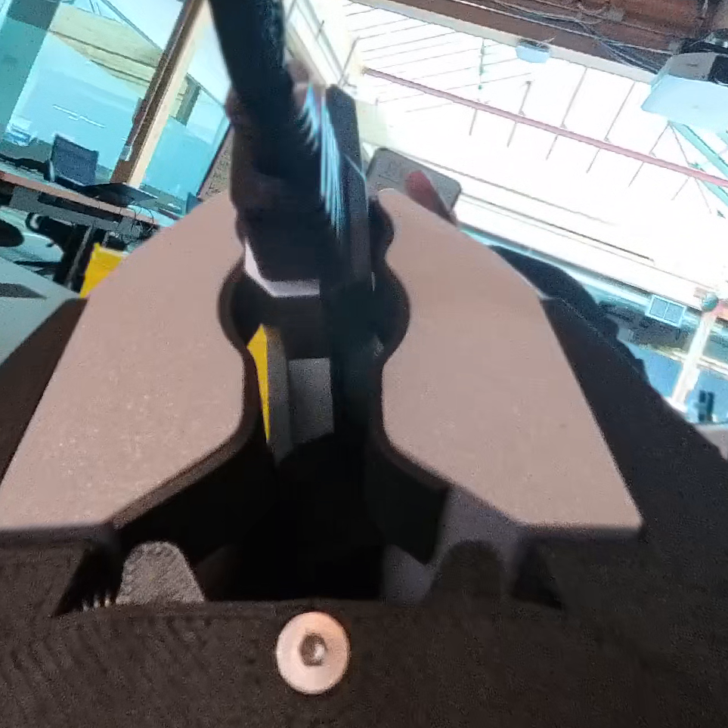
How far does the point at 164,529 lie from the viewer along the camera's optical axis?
0.227ft

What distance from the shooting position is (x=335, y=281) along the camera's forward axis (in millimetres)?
99

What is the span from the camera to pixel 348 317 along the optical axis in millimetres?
105

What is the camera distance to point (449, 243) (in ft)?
0.341

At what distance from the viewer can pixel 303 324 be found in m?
0.104

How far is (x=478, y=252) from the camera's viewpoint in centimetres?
10.2

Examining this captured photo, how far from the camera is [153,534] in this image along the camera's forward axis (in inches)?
2.69

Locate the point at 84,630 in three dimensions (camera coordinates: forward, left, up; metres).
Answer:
(0.055, 0.024, -0.021)

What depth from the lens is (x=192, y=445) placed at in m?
0.073

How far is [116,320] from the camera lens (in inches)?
3.41

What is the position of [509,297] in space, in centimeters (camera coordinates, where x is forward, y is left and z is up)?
(9.4, -2.2, 1.2)

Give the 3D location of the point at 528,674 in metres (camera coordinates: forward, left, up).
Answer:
(0.056, -0.013, -0.023)
